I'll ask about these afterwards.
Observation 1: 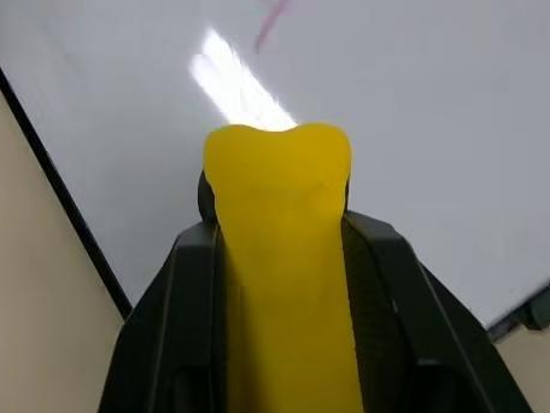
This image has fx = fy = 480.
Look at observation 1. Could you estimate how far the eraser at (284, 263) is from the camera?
9.1 centimeters

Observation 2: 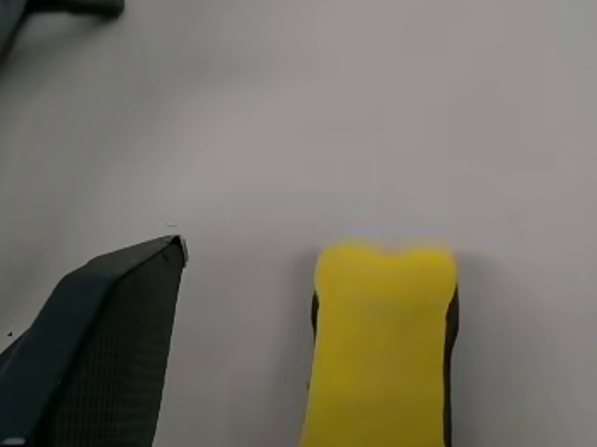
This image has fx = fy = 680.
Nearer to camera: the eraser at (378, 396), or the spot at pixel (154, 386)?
the spot at pixel (154, 386)

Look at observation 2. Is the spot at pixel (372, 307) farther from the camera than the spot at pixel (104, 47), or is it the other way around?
the spot at pixel (104, 47)

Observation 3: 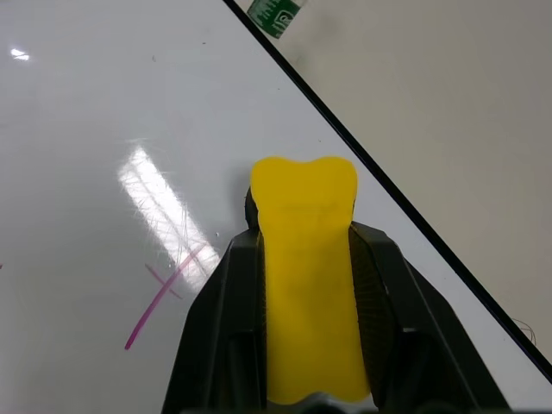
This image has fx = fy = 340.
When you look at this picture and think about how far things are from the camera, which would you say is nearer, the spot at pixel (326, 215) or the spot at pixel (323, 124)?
the spot at pixel (326, 215)

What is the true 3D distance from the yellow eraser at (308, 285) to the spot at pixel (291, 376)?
2.2 centimeters

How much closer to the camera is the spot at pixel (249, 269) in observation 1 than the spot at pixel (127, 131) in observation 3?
2.7 centimeters

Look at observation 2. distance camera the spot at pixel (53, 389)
6.3 centimeters

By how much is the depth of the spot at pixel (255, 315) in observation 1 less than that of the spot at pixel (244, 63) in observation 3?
4.6 centimeters

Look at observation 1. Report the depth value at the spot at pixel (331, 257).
9.3 centimeters

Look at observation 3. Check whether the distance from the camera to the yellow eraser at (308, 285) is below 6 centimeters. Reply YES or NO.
NO

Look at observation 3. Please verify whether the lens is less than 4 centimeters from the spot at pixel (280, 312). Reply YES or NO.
NO

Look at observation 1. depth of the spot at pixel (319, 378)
8.5 centimeters

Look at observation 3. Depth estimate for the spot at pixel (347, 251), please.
9.2 centimeters

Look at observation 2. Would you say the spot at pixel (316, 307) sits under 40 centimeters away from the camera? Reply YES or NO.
YES

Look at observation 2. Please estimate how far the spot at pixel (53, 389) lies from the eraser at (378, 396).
9.7 centimeters

